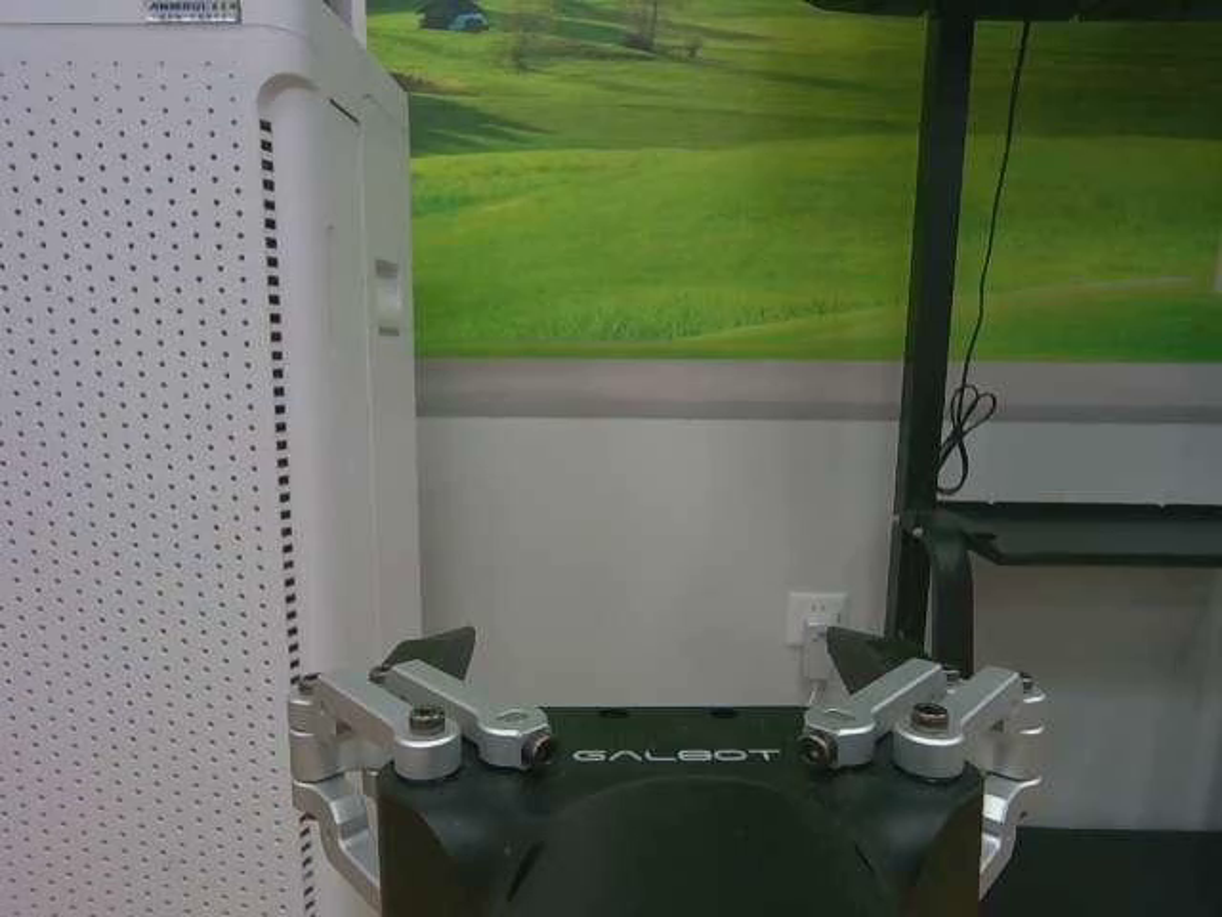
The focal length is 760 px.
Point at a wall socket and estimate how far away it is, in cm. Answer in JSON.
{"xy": [825, 606], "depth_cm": 110.2}
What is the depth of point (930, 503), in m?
0.93
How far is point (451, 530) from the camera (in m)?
1.12
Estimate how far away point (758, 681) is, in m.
1.14
